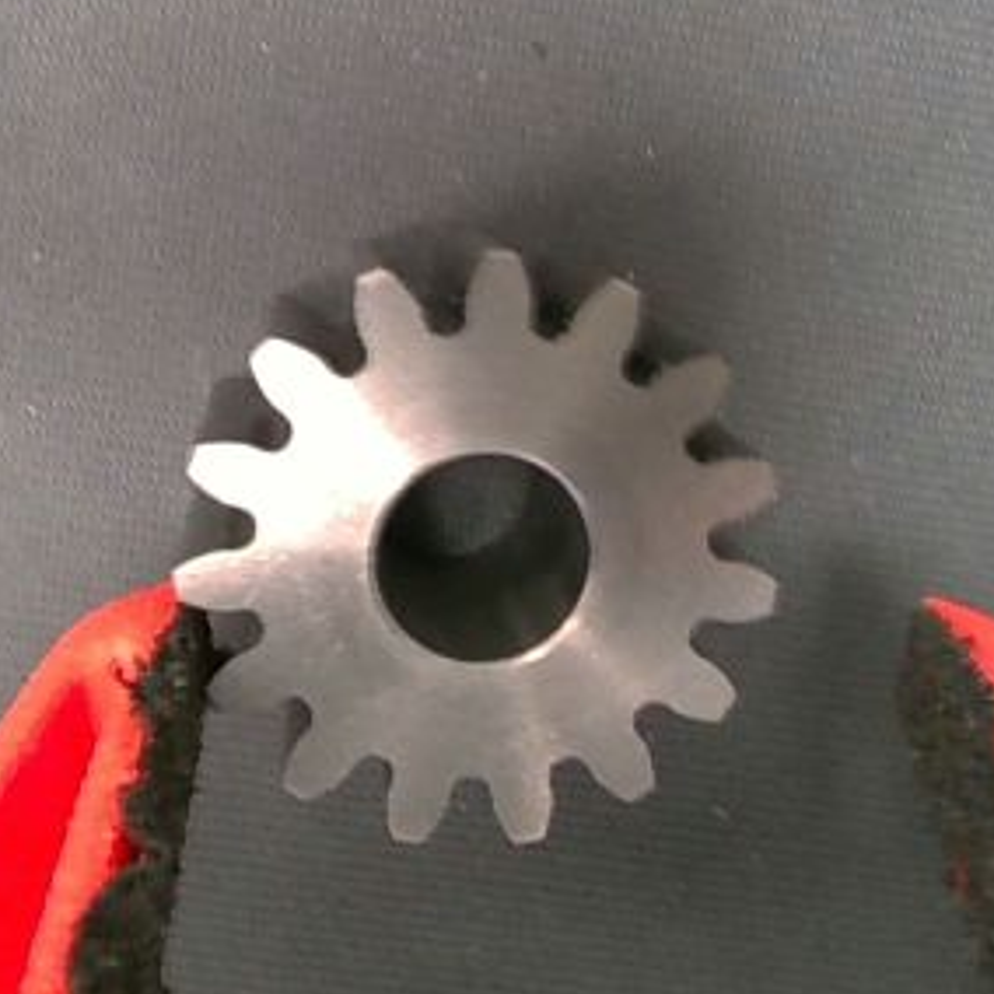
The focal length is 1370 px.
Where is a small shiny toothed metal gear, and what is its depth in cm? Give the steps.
Pixel: (383, 652)
Edge pixels: (474, 271), (474, 775)
Apparent size = 775 − 271 = 504 px
Real size ≈ 3.3 cm
Depth = focal length × real size ÷ apparent size = 1370 × 3.3 ÷ 504 = 9.0 cm
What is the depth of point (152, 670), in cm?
8.2
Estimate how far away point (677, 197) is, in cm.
11.0
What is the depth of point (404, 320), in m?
0.089
